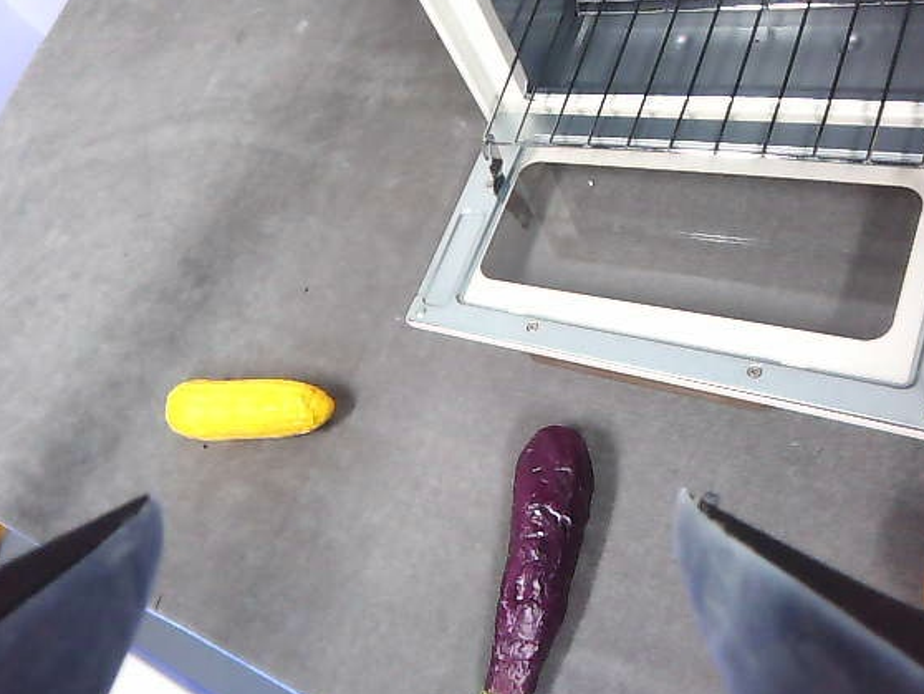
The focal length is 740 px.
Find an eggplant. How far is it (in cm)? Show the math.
Location: (553, 469)
Edge pixels: (502, 578), (568, 587)
Span in the image = sqrt((568 - 502)^2 + (587 - 578)^2) = 67 px
True span ≈ 3.4 cm
Distance = focal length * true span / span in the image = 740 * 3.4 / 67 = 37.6 cm
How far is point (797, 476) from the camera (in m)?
0.382
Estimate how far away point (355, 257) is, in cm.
56.3
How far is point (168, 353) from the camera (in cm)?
60.7
